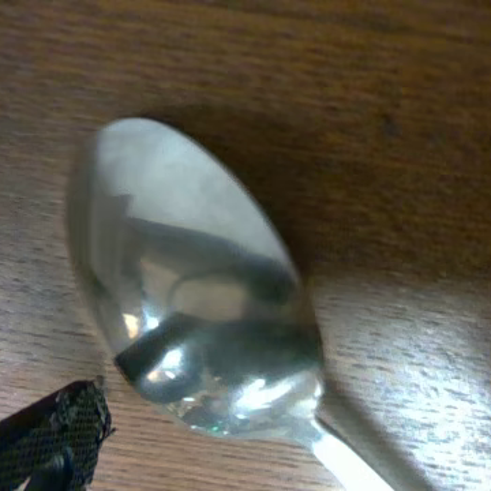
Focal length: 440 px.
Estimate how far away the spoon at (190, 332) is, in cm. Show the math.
Physical size ≈ 4.1 cm
Endpoints: (119, 366), (299, 283)
Size in the image = √((299 − 119)² + (366 − 283)²) = 198 px
Distance = focal length × physical size / size in the image = 440 × 4.1 / 198 = 9.1 cm
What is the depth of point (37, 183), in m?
0.087
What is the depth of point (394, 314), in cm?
9.2
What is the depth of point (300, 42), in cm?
7.5
